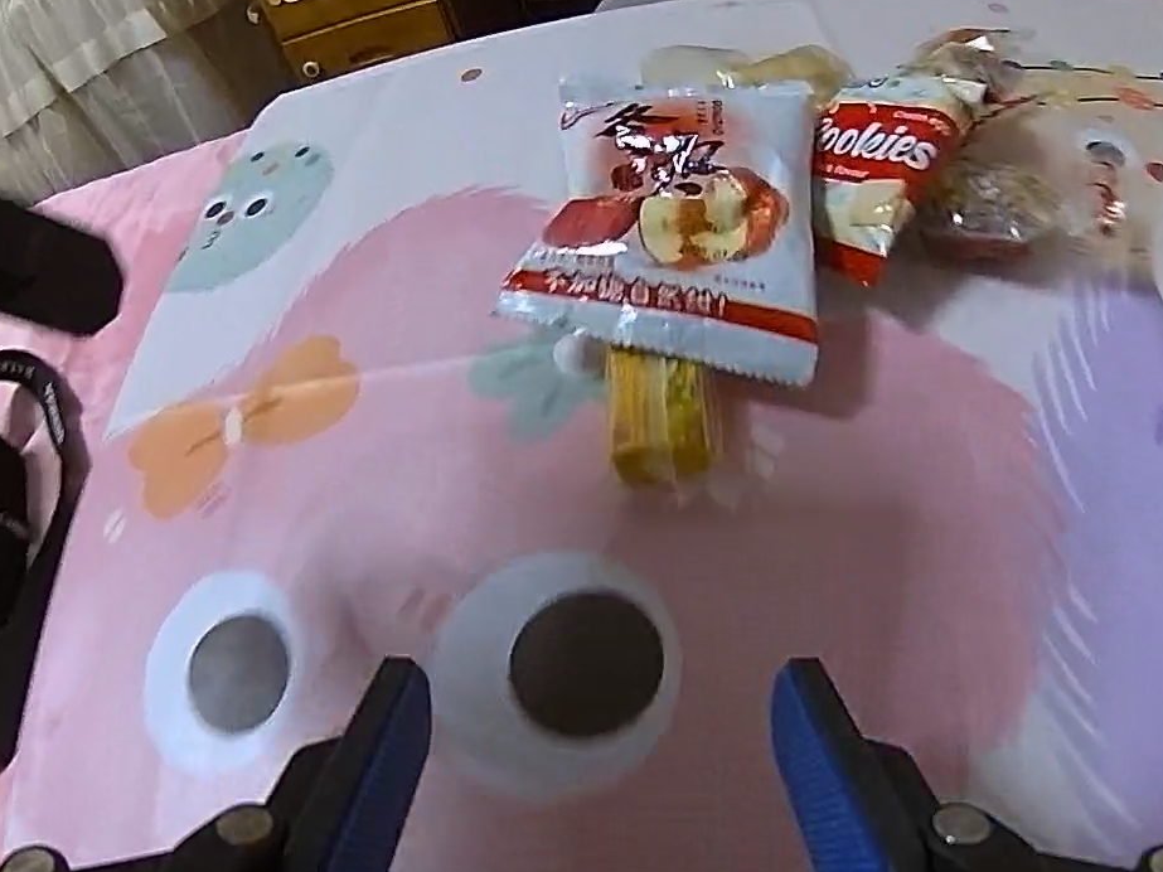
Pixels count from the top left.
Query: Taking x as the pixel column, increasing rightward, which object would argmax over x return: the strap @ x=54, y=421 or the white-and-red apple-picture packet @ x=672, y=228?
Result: The white-and-red apple-picture packet.
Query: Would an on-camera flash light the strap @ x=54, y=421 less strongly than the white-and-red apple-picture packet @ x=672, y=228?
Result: Yes.
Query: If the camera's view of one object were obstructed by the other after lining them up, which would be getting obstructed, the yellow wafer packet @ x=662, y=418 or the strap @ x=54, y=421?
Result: The strap.
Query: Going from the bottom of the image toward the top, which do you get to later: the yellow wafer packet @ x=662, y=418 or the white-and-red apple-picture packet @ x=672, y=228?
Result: The white-and-red apple-picture packet.
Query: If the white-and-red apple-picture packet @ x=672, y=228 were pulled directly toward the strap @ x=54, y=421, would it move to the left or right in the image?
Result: Left.
